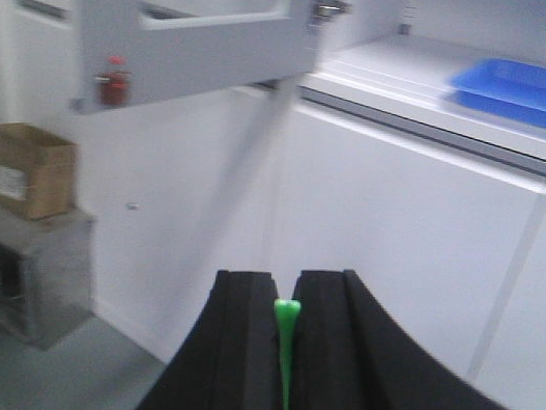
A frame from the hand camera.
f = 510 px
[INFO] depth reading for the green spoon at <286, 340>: 10.2 cm
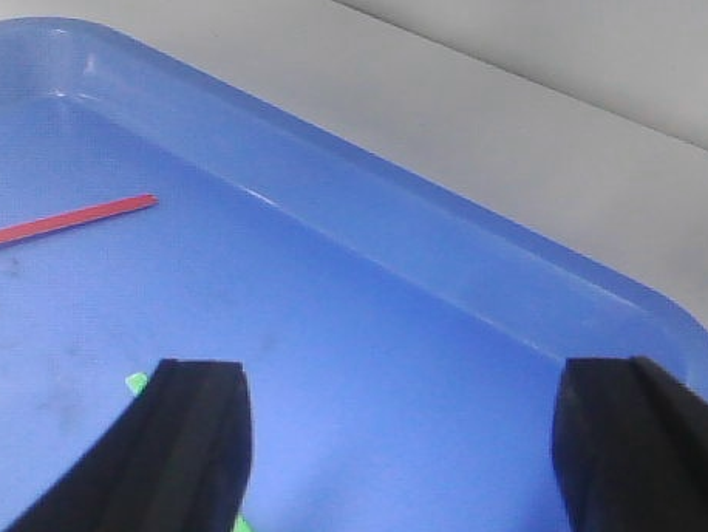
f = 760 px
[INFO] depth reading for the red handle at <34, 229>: 27.5 cm
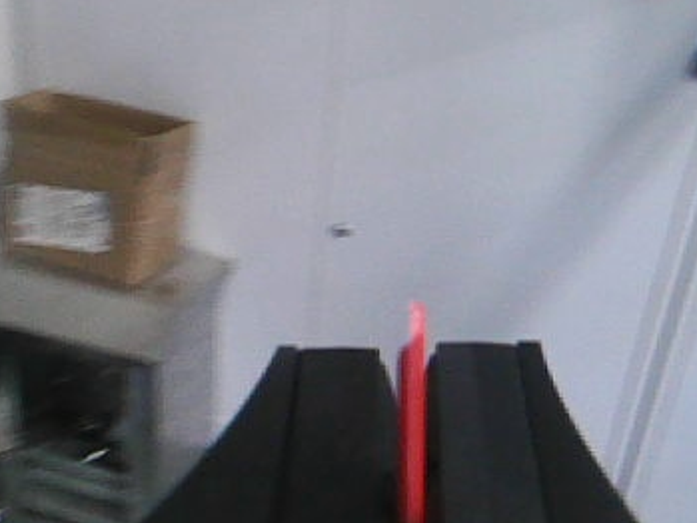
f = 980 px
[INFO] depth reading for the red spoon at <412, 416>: 9.8 cm
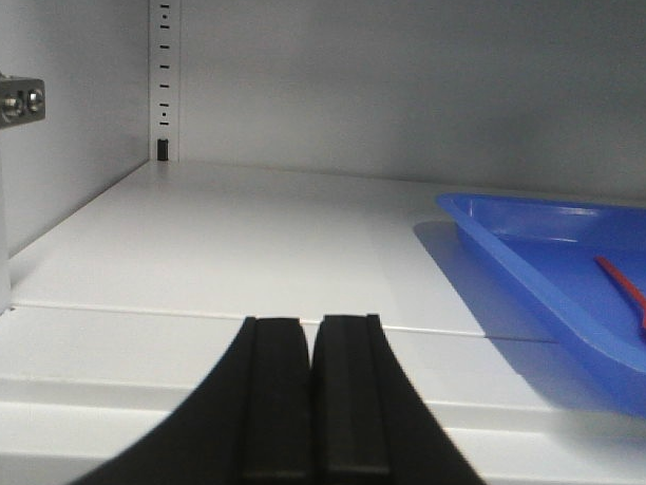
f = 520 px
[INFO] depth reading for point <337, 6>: 52.8 cm
